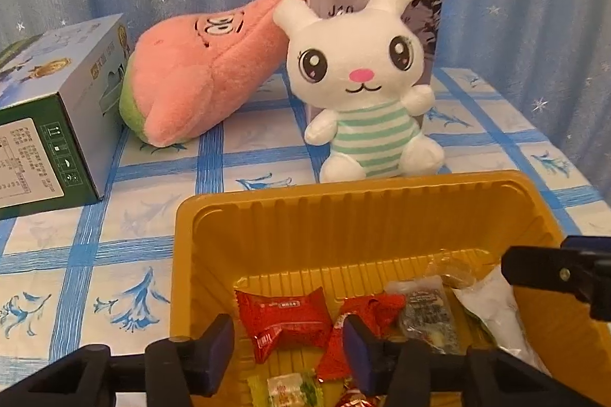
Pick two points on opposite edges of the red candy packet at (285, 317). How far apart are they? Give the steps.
Actual span ≈ 5.5 cm
Edge pixels: (245, 327), (326, 308)
Apparent span = √((326 − 245)² + (327 − 308)²) = 83 px
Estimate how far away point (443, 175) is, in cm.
26.9
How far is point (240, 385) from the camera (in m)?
0.24
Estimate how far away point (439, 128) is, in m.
0.44
